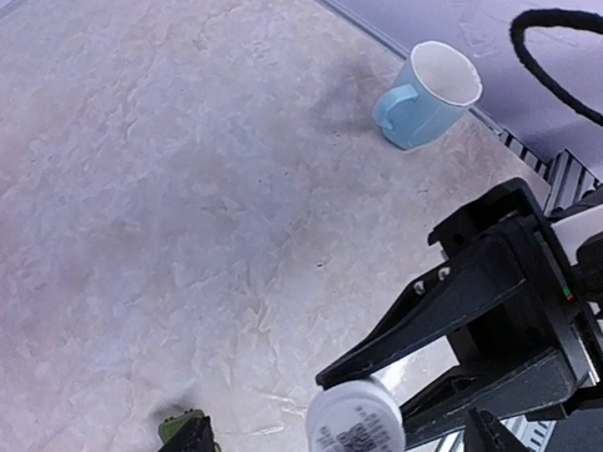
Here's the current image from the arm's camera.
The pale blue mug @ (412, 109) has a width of 0.074 m.
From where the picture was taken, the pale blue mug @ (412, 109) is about 0.429 m away.
